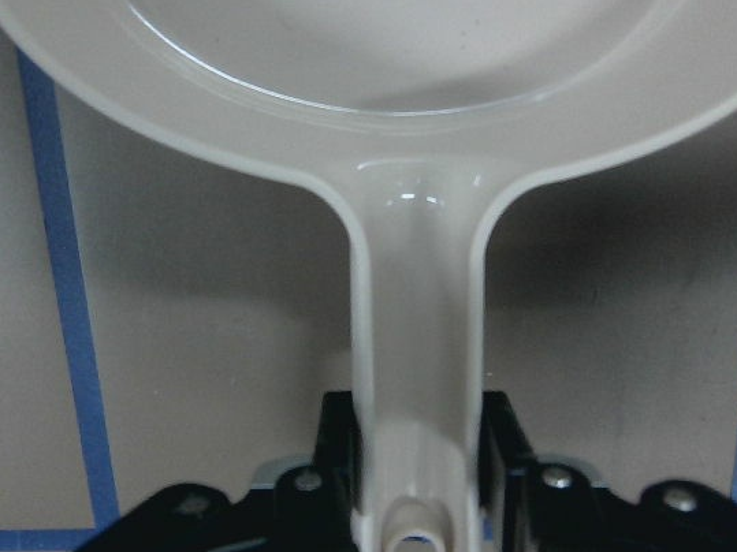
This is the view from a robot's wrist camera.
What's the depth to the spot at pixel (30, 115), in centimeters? 19.7 centimeters
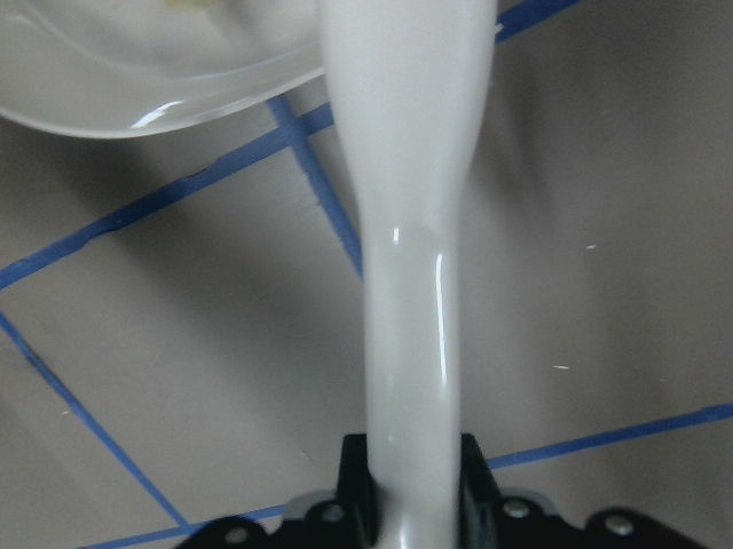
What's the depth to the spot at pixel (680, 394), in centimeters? 28.9 centimeters
